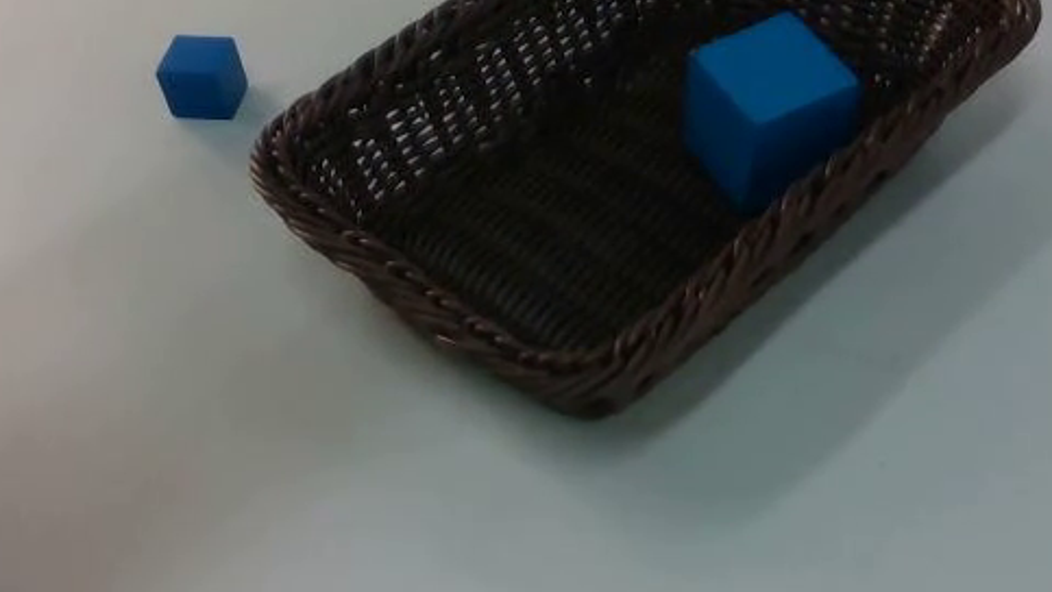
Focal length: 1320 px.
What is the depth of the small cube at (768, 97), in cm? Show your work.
Actual span: about 6.8 cm
Opposite edges: (697, 155), (828, 51)
Span in pixels = sqrt((828 - 697)^2 + (155 - 51)^2) = 167 px
Distance = focal length * actual span / span in pixels = 1320 * 6.8 / 167 = 53.7 cm
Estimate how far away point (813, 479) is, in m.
0.471
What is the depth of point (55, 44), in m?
0.677
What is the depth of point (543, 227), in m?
0.555
